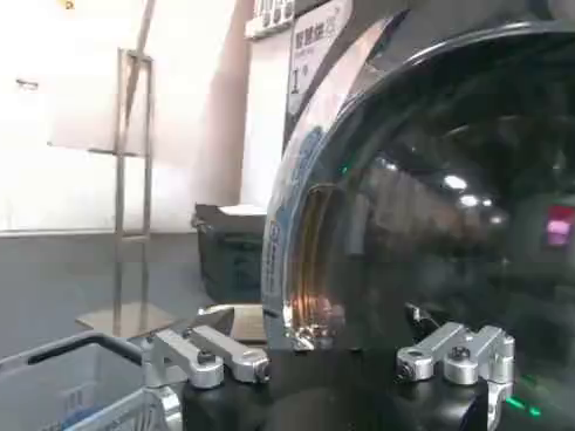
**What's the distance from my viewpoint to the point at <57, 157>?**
That's 295.7 cm.

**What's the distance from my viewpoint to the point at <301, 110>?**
That's 48.0 cm.

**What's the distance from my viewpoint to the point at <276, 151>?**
That's 201.4 cm.

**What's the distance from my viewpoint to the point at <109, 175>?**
That's 313.6 cm.

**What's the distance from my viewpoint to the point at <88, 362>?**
That's 93.2 cm.

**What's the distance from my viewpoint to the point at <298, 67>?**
That's 49.0 cm.

